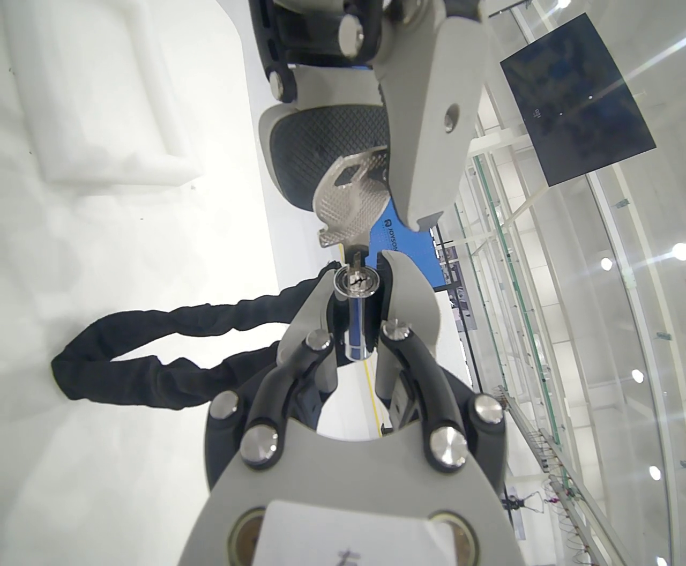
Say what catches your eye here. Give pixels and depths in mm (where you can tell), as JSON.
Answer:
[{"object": "low white block", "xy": [96, 106], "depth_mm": 238}, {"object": "black fabric-covered chain", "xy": [159, 324]}, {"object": "key", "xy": [351, 204], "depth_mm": 98}, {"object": "silver lock cylinder", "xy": [354, 322], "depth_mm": 107}]

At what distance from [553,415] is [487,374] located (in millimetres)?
1212

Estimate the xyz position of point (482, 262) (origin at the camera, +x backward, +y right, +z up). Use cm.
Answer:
(-476.6, 245.3, 14.2)

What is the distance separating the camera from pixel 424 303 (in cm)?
9.9

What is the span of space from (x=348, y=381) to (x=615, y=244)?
3.86 metres

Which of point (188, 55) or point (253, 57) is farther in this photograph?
point (253, 57)

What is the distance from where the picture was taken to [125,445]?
0.691ft

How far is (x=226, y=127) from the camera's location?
1.562 ft

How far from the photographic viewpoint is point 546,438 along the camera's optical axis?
13.610ft

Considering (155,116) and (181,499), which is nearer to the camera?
(181,499)

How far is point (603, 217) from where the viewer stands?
330.1 cm

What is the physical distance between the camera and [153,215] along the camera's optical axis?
0.972 feet

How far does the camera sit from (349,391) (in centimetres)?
243.7

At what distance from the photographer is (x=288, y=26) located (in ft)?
0.25

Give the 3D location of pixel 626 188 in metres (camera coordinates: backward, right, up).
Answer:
(-2.988, 3.410, 1.006)

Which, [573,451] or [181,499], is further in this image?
[573,451]

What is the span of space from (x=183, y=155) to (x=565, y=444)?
20.132 ft

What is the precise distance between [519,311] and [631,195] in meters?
2.32
